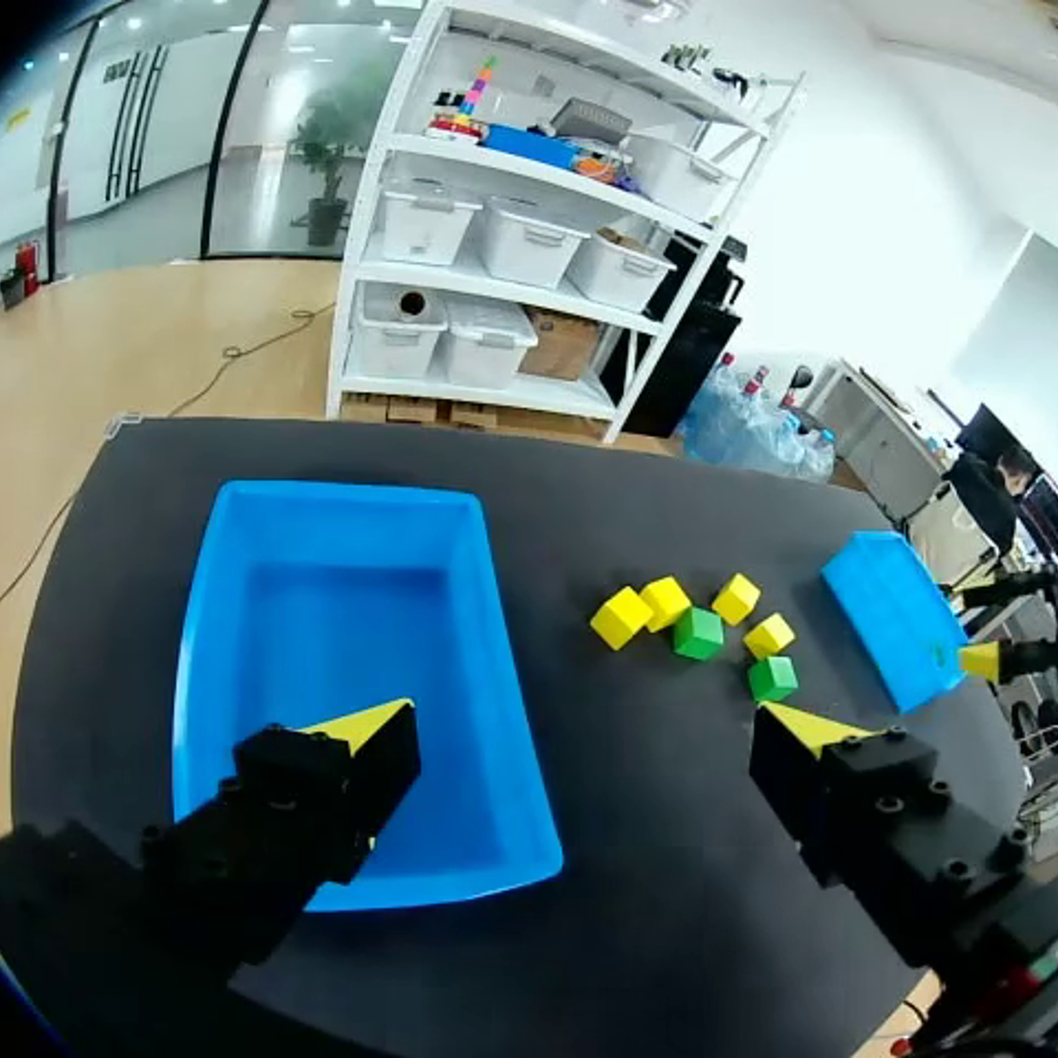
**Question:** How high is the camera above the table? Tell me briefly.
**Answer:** The lens's height over the table is 27.2 centimeters.

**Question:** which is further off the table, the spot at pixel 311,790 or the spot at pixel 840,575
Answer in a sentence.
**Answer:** Of the spot at pixel 311,790 and the spot at pixel 840,575, the spot at pixel 311,790 is higher.

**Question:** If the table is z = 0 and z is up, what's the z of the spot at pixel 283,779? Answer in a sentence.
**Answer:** Measured up from the table, the spot at pixel 283,779 is at 18.5 centimeters.

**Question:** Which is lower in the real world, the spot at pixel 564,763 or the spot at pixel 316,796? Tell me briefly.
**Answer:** The one that's lower is the spot at pixel 564,763.

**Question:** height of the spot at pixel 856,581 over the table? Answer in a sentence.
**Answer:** Measured up from the table, the spot at pixel 856,581 is at 4.3 centimeters.

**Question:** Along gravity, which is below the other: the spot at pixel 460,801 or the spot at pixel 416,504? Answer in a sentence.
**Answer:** Of the spot at pixel 460,801 and the spot at pixel 416,504, the spot at pixel 460,801 is lower.

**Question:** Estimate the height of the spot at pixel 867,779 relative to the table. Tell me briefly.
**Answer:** The spot at pixel 867,779 is 22.4 centimeters above the table.

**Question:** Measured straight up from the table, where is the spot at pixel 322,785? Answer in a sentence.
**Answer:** Measured up from the table, the spot at pixel 322,785 is at 18.7 centimeters.

